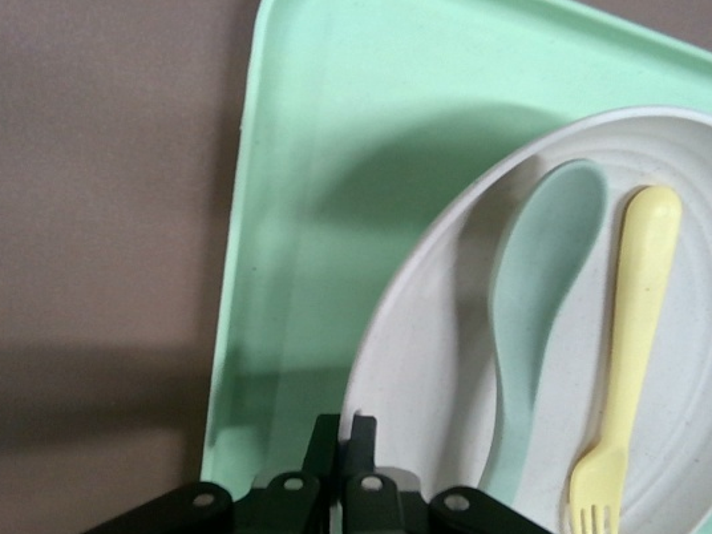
direct distance the tray at <332, 145>–the fork at <626, 372>:
14.0 centimetres
sensor-to-tray at <332, 145> distance:
16.4 centimetres
measured depth of the fork at <626, 372>:
19.3 centimetres
camera depth of the spot at <105, 101>:
14.4 centimetres
sensor-to-spot at <183, 350> distance:
17.0 centimetres
